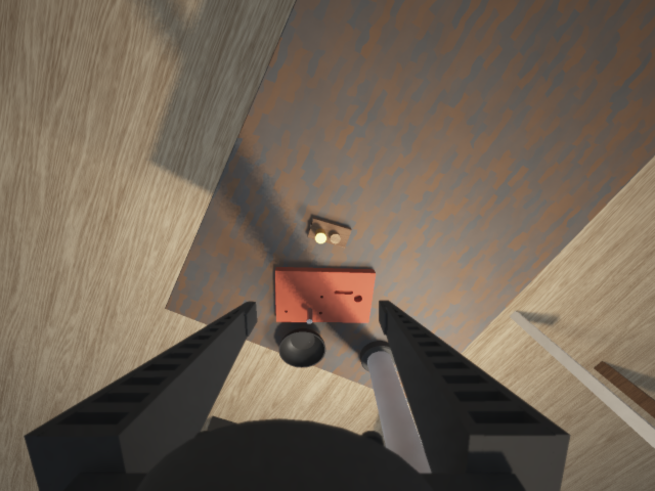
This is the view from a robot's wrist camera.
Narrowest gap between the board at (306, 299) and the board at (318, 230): 5.3 centimetres
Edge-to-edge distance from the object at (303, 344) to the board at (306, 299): 1.5 centimetres
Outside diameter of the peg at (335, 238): 2.0 centimetres
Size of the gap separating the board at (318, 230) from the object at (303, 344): 20.7 centimetres
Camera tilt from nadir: 23 degrees
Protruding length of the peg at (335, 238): 1.2 centimetres
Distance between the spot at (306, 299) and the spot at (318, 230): 16.1 centimetres
